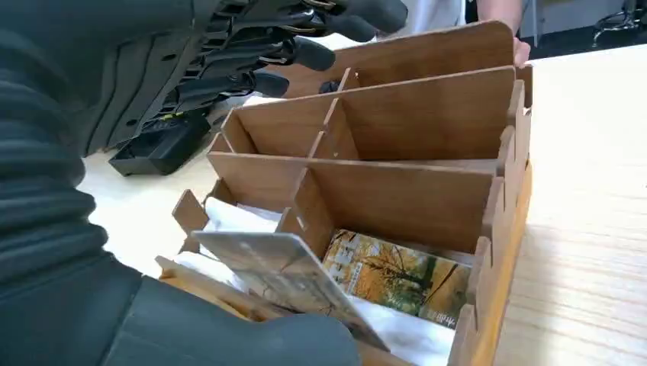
depth to point (x=282, y=311): 6 inches
the box near (x=427, y=114) camera distance: 7 inches
the grey card near (x=286, y=268) distance from viewpoint: 4 inches
point (x=263, y=311) distance from viewpoint: 6 inches
point (x=436, y=129) camera distance: 7 inches
measured depth of point (x=622, y=91): 13 inches
deeper object, point (x=572, y=219) vs point (x=426, y=100): Point (x=572, y=219)
